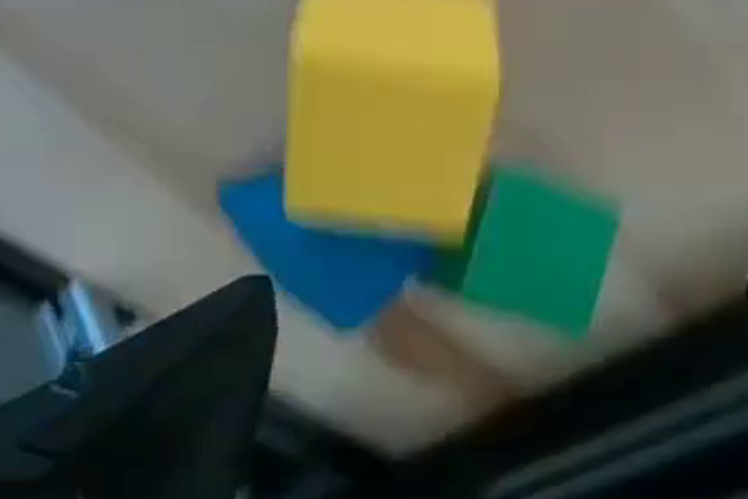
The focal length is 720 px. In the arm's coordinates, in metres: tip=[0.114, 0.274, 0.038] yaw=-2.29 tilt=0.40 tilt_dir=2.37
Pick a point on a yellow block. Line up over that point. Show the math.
Yellow block: at (393, 126)
Spot straight below the gripper: (521, 117)
Offset right in the picture ≈ -0.022 m
Offset up in the picture ≈ 0.016 m
Picture right, in the arm's axes = (cos(yaw), sin(yaw)) = (cos(-2.29), sin(-2.29)) = (-0.659, -0.752)
Picture up, in the arm's axes = (-sin(yaw), cos(yaw)) = (0.752, -0.659)
Move = offset right · picture right + offset up · picture up = -0.022 · (-0.659, -0.752) + 0.016 · (0.752, -0.659) = (0.027, 0.006) m
Goal = tip + move = (0.114, 0.274) + (0.027, 0.006) = (0.141, 0.280) m
Length of the move = √(0.027² + 0.006²) = 0.028 m
Already lined up (within 0.02 m)? 0.028 ≥ 0.02, so no
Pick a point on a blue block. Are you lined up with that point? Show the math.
Blue block: at (327, 266)
Spot straight below the gripper: (521, 117)
Offset right in the picture ≈ -0.041 m
Offset up in the picture ≈ -0.031 m
Picture right, in the arm's axes = (cos(yaw), sin(yaw)) = (cos(-2.29), sin(-2.29)) = (-0.659, -0.752)
Picture up, in the arm's axes = (-sin(yaw), cos(yaw)) = (0.752, -0.659)
Move = offset right · picture right + offset up · picture up = -0.041 · (-0.659, -0.752) + (-0.031) · (0.752, -0.659) = (0.004, 0.051) m
Goal = tip + move = (0.114, 0.274) + (0.004, 0.051) = (0.118, 0.325) m
Length of the move = √(0.004² + 0.051²) = 0.051 m
Lined up (within 0.02 m)? 0.051 ≥ 0.02, so no
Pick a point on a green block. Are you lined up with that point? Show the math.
Green block: at (541, 250)
Spot straight below the gripper: (521, 117)
Offset right in the picture ≈ 0.005 m
Offset up in the picture ≈ -0.026 m
Picture right, in the arm's axes = (cos(yaw), sin(yaw)) = (cos(-2.29), sin(-2.29)) = (-0.659, -0.752)
Picture up, in the arm's axes = (-sin(yaw), cos(yaw)) = (0.752, -0.659)
Move = offset right · picture right + offset up · picture up = 0.005 · (-0.659, -0.752) + (-0.026) · (0.752, -0.659) = (-0.023, 0.013) m
Goal = tip + move = (0.114, 0.274) + (-0.023, 0.013) = (0.091, 0.287) m
Length of the move = √((-0.023)² + 0.013²) = 0.026 m
Lined up (within 0.02 m)? 0.026 ≥ 0.02, so no
